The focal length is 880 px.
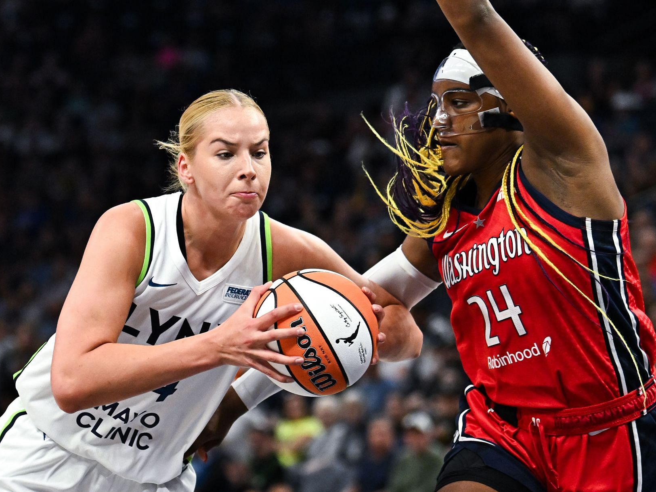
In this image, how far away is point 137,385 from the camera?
2852mm

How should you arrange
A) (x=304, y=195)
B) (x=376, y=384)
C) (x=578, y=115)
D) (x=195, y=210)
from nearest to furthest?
(x=578, y=115) < (x=195, y=210) < (x=376, y=384) < (x=304, y=195)

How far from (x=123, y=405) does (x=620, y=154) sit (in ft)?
28.0

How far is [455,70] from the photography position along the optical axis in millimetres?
3279

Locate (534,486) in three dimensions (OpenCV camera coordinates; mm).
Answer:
(713, 830, 3048)

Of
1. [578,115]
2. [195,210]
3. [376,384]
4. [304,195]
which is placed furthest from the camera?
[304,195]

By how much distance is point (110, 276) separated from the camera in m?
3.11

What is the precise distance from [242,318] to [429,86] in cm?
1065

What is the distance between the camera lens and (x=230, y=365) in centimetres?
332

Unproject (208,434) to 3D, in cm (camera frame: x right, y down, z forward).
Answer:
(-52, 83, 387)

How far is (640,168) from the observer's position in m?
10.1

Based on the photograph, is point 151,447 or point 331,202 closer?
point 151,447

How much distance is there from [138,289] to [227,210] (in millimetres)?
449

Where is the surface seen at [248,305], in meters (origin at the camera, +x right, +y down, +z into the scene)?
(-0.26, 0.19, 2.84)

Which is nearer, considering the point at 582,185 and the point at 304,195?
the point at 582,185

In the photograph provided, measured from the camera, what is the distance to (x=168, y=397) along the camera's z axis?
136 inches

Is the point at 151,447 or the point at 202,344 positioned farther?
the point at 151,447

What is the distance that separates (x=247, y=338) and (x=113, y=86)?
14.8m

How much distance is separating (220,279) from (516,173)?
1208 mm

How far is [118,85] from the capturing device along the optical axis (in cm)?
1669

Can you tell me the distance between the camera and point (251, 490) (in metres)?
8.37

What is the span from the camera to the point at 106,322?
118 inches

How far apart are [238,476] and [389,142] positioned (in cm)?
501
